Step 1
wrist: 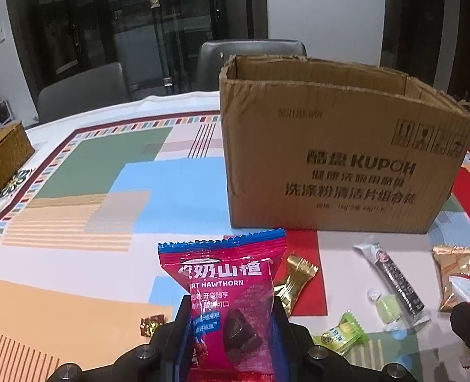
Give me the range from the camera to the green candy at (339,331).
Its depth is about 0.168 m.
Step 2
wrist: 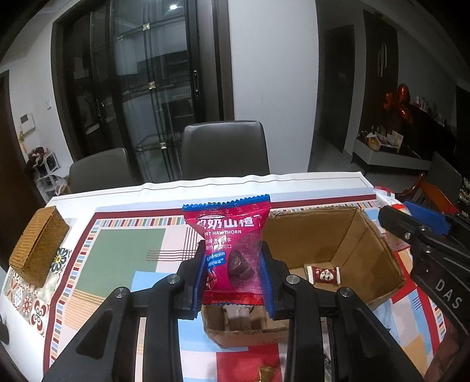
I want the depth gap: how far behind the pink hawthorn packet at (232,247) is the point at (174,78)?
Estimated 0.930 m.
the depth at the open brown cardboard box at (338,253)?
0.290 m, roughly.
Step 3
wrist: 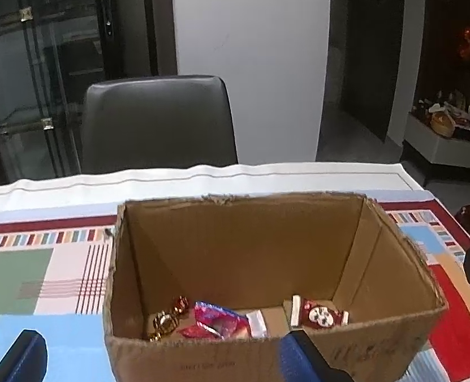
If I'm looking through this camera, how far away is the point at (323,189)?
The depth is 0.623 m.
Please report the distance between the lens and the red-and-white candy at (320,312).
It's 0.342 m away.
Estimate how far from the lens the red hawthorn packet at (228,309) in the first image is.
Estimated at 0.089 m.
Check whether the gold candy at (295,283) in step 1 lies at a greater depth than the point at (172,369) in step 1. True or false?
true
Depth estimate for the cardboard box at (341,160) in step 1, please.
About 0.204 m.
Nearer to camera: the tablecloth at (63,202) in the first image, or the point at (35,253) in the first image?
The point at (35,253) in the first image is closer to the camera.
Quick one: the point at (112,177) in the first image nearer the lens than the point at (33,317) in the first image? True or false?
false
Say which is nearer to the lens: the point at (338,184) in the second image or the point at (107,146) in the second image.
The point at (338,184) in the second image sits closer.
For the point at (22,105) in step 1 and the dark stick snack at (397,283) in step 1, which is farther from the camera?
My answer is the point at (22,105) in step 1.
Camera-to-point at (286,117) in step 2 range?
It's roughly 1.134 m from the lens.
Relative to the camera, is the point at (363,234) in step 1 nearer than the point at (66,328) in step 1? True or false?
false
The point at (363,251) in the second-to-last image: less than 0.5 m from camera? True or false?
true
